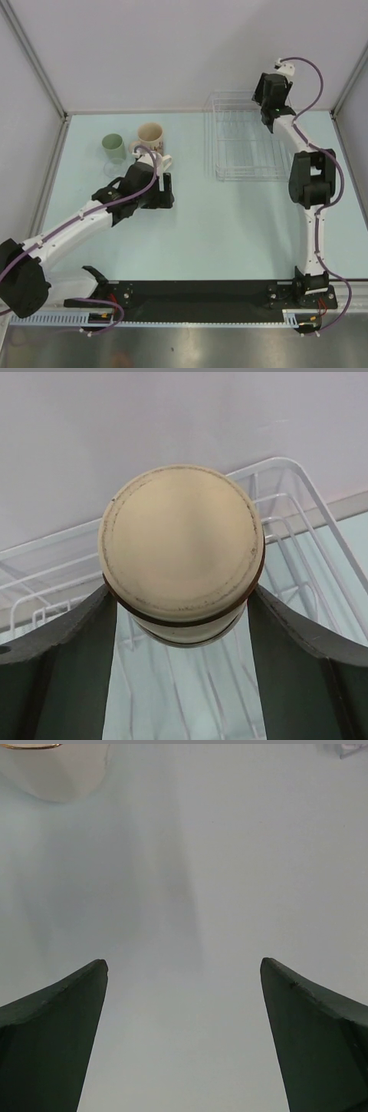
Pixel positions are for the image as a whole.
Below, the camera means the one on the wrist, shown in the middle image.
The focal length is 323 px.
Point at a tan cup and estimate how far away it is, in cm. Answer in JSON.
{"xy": [181, 550], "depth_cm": 11.8}
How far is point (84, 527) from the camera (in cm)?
27.6
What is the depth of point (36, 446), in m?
0.201
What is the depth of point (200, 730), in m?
0.272
